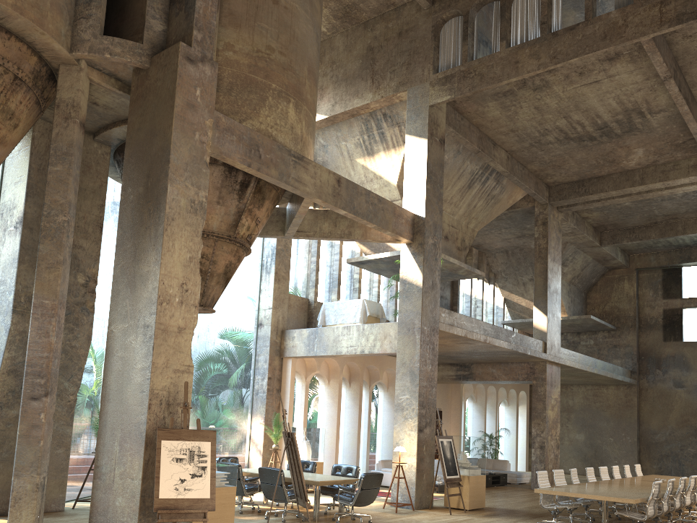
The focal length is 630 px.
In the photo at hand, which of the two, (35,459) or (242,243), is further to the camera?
(242,243)

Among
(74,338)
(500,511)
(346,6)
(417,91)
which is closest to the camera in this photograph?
(74,338)

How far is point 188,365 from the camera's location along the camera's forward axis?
797 centimetres

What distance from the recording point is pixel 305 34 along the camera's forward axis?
12249 millimetres

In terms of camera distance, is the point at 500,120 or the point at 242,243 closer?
the point at 242,243

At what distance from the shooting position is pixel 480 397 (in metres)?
24.4

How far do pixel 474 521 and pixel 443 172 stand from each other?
303 inches

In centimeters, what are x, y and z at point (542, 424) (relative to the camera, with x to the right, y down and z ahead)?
(583, 486, 1856)

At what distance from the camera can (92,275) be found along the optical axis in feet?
36.0

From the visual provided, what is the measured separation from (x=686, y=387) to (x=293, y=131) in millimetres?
20877

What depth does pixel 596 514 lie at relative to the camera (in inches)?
519

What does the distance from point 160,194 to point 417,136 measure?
7.82 m

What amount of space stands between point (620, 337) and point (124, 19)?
22753mm

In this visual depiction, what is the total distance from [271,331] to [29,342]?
853 centimetres

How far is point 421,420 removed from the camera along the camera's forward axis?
13.0m

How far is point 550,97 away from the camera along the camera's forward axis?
15204 mm

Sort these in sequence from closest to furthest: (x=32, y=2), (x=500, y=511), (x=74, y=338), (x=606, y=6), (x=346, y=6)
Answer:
1. (x=32, y=2)
2. (x=74, y=338)
3. (x=500, y=511)
4. (x=346, y=6)
5. (x=606, y=6)

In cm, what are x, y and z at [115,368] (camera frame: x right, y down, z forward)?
(-300, 137, 806)

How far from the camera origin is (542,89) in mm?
14888

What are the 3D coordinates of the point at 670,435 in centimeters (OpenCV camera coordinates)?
(1289, 694, 2471)

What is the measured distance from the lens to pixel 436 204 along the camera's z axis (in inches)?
570

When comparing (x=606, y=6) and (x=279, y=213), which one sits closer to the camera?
(x=279, y=213)

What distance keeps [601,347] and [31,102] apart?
24.2m
